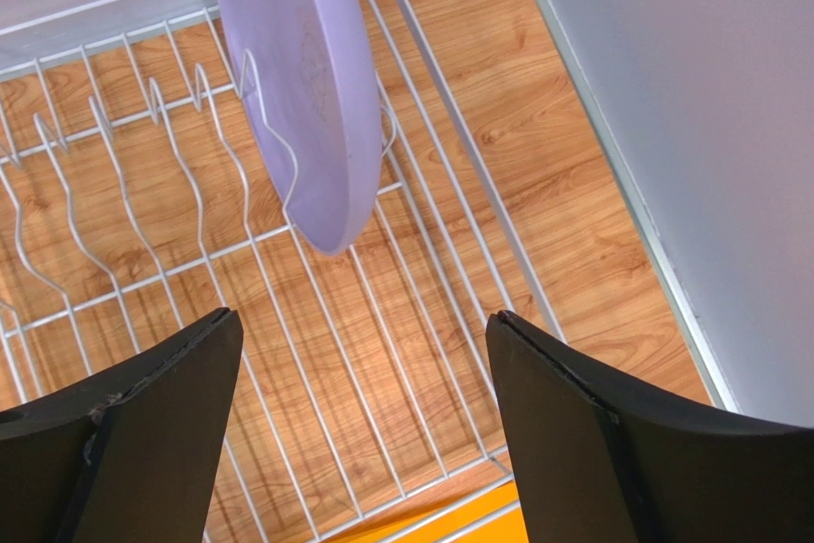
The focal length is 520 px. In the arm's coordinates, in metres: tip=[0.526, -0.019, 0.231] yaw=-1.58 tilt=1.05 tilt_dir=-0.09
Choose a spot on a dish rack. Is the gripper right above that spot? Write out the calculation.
Dish rack: pixel (140, 276)
Where the gripper would land: (326, 336)
Offset right in the image ≈ -0.125 m
Offset up in the image ≈ 0.040 m
Image right, in the arm's axes = (cos(yaw), sin(yaw)) = (cos(-1.58), sin(-1.58)) = (-0.009, -1.000)
Image up, in the arm's axes = (-sin(yaw), cos(yaw)) = (1.000, -0.009)
Move = offset right · image right + offset up · image up = -0.125 · (-0.009, -1.000) + 0.040 · (1.000, -0.009) = (0.041, 0.125) m
New position = tip + move = (0.526, -0.019) + (0.041, 0.125) = (0.567, 0.106) m
Length of the move = √(0.041² + 0.125²) = 0.132 m
Lined up (within 0.02 m)? 0.132 ≥ 0.02, so no
